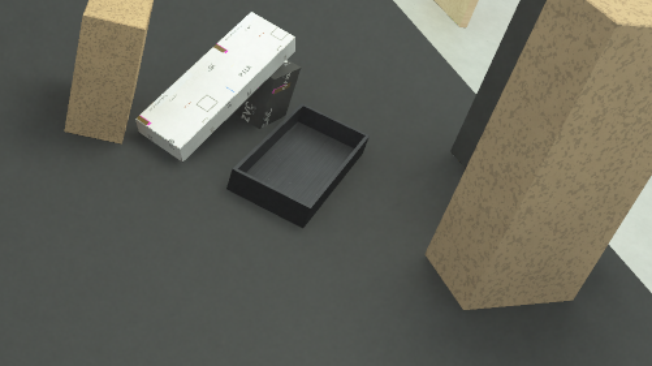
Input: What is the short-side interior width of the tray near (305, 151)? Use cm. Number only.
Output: 5.5
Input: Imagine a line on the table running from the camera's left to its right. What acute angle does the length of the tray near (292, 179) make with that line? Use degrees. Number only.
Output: 68
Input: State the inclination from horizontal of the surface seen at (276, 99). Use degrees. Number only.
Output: 90
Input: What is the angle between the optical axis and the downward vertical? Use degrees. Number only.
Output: 57
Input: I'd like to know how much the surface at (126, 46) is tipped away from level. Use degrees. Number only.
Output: 90
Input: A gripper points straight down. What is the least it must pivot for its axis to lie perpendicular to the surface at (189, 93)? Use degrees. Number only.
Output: 28
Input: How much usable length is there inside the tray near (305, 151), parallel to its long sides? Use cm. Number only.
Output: 11.7
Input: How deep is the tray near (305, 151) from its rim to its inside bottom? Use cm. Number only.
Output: 1.5
